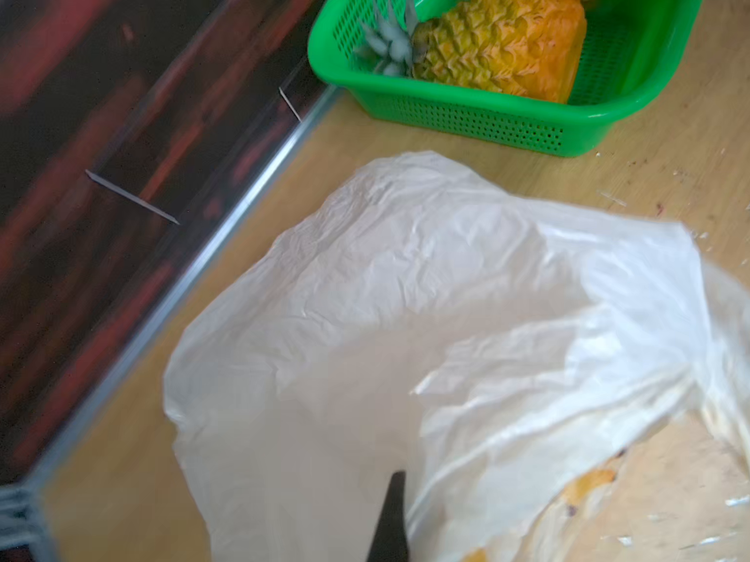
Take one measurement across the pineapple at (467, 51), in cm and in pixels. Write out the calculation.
True span ≈ 20.7 cm
Edges: (373, 51), (580, 51)
Span in pixels = 580 - 373 = 207 px
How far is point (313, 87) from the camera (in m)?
0.492
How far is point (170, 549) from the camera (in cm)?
36.9
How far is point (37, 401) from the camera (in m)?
0.426
